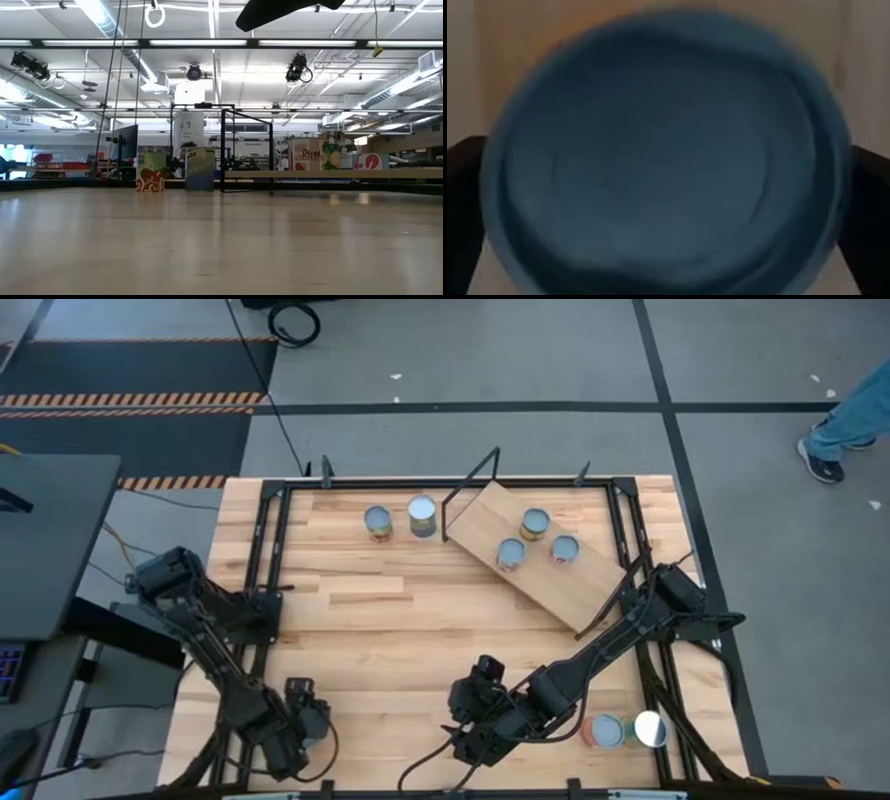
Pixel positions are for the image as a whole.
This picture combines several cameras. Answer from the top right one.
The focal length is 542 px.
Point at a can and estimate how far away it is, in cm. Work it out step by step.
Location: (664, 177)
Edge pixels: (532, 74), (807, 284)
Apparent span = √((807 - 532)² + (284 - 74)²) = 346 px
Real span ≈ 6.0 cm
Distance = focal length · real span / apparent span = 542 · 6.0 / 346 = 9.4 cm
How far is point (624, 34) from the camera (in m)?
0.088
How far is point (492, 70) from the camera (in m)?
0.119
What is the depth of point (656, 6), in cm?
11.9
